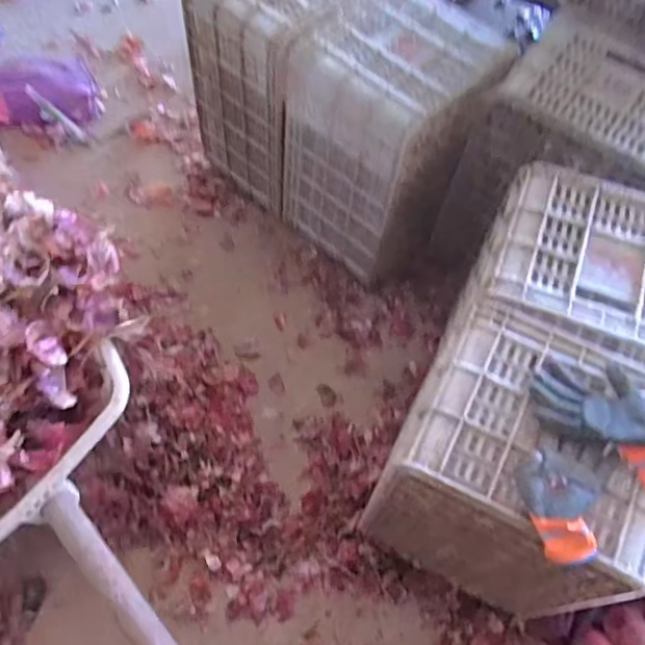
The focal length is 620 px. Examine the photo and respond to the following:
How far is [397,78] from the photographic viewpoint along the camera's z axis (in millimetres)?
1177

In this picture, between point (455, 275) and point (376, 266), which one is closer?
point (376, 266)

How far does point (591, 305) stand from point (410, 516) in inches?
17.01

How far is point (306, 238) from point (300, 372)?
0.374 m

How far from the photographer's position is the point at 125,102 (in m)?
1.861

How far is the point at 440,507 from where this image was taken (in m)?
0.884

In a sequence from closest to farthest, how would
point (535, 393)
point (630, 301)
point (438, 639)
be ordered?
1. point (535, 393)
2. point (630, 301)
3. point (438, 639)

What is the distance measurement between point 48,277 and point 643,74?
3.857 ft

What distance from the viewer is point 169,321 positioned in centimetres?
147.5

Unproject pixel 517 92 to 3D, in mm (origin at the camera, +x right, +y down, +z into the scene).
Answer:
(371, -439, 1224)

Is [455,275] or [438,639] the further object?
[455,275]

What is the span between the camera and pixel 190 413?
1262 millimetres

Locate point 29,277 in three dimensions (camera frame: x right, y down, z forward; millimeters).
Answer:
(-316, -49, 659)

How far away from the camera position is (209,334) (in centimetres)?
148.6

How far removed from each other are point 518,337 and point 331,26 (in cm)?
73.9

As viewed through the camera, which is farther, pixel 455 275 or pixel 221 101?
pixel 455 275

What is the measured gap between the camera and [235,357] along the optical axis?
1.463 meters

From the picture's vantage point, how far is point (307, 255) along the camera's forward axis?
161.4 centimetres

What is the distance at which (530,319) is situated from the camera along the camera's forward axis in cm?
94.2

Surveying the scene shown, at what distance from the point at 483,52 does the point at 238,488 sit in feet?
3.262

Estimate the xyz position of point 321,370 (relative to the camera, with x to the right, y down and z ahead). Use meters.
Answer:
(-0.002, 0.115, 1.465)

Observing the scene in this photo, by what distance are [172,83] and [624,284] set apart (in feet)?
4.800

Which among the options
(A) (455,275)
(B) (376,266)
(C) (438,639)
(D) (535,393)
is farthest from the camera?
(A) (455,275)
